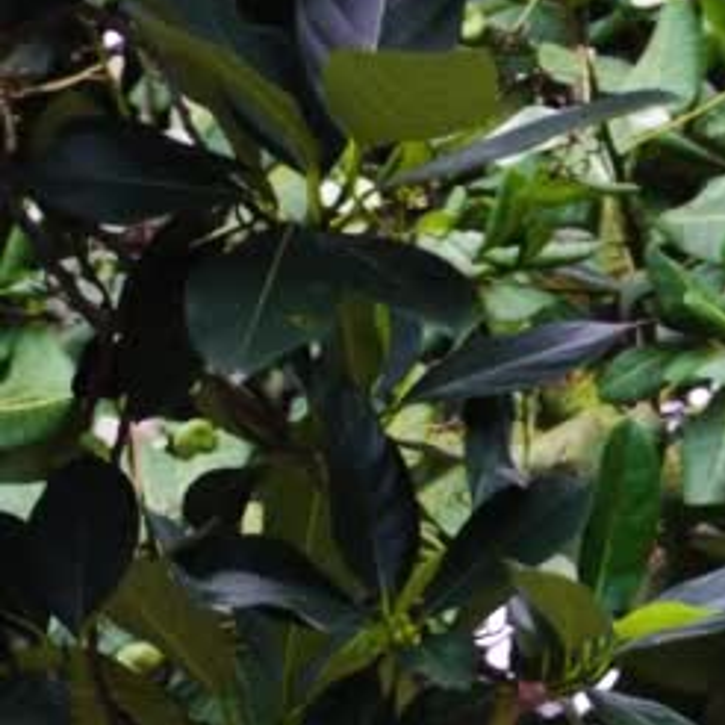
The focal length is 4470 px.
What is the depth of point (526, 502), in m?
1.994
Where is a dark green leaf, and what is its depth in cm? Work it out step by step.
Pixel: (529, 137)
Endpoints: (387, 187), (664, 92)
Span in the image = √((664 - 387)² + (187 - 92)²) = 293 px
Actual span ≈ 11.9 cm
Depth = focal length · actual span / span in the image = 4470 · 11.9 / 293 = 181.5 cm
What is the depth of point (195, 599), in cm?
195.3
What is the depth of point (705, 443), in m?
2.510
